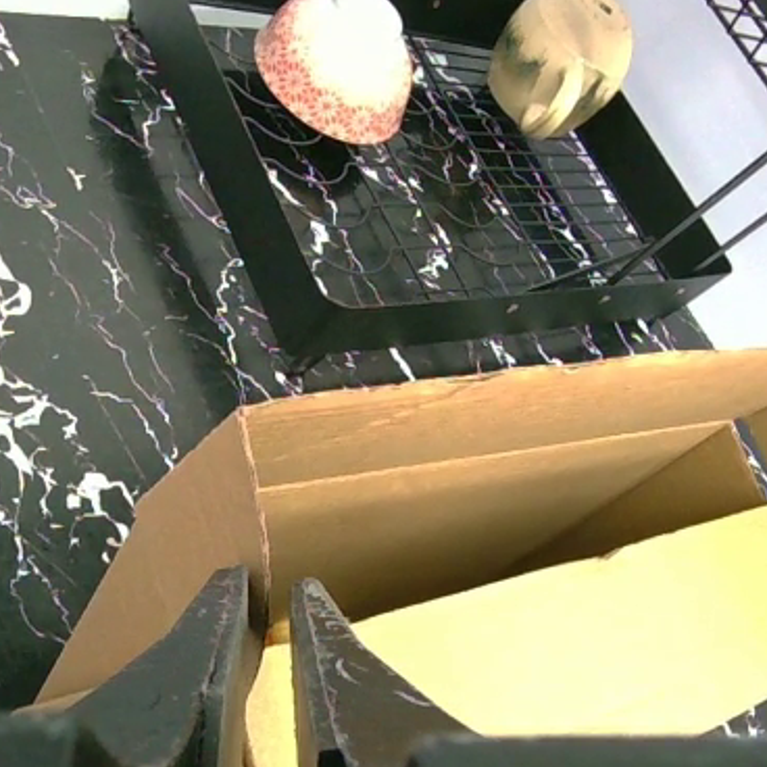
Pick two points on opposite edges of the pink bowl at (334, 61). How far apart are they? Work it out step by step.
True size ≈ 9.8 cm
Edges: (267, 85), (406, 50)
Size in the image = √((406 − 267)² + (85 − 50)²) = 143 px
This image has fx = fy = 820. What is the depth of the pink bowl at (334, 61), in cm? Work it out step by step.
Distance from the camera = focal length × true size ÷ size in the image = 820 × 9.8 ÷ 143 = 56.2 cm
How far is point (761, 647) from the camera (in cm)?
26.2
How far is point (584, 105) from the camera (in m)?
0.630
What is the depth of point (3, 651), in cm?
33.8
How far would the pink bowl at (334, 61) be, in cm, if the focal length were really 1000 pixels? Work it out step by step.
Distance from the camera = focal length × true size ÷ size in the image = 1000 × 9.8 ÷ 143 = 68.5 cm
